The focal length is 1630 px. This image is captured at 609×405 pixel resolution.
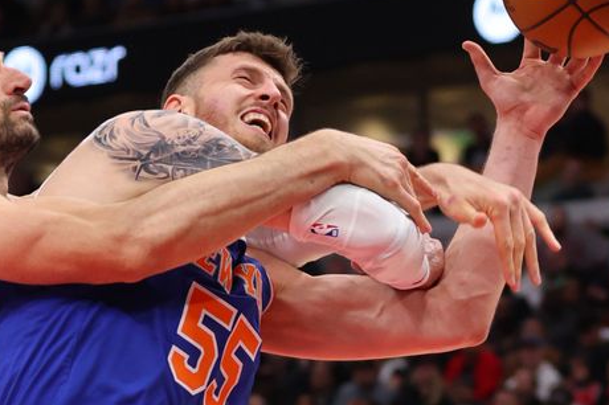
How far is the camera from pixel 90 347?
3.69 meters

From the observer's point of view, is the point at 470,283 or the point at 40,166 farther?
the point at 40,166

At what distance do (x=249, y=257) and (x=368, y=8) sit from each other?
613 inches

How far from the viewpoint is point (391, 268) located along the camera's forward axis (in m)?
4.15

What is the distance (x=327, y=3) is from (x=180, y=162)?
1614cm

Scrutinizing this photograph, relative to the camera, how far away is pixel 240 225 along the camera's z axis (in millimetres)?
3715

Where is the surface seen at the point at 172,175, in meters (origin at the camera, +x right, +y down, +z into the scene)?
(-0.32, -0.07, 3.89)

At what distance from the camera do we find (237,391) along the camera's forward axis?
3964 millimetres

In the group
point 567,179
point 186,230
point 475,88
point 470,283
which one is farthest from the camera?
point 475,88

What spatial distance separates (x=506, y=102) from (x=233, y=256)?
944 mm

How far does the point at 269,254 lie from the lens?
470cm

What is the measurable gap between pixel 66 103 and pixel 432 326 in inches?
695

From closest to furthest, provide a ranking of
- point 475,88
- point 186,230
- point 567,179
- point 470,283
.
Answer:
point 186,230, point 470,283, point 567,179, point 475,88

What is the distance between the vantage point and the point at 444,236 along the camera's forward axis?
1818 cm

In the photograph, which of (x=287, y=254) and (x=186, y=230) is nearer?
(x=186, y=230)

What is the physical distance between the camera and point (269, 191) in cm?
375

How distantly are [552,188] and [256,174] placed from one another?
15.1 metres

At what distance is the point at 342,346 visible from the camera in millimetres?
4634

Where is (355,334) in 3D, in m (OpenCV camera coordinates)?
(0.14, 0.37, 4.62)

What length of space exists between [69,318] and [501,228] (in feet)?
3.46

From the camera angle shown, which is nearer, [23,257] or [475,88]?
[23,257]

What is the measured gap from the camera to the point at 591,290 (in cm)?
1495

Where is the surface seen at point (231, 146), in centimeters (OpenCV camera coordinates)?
(-18, -14, 400)
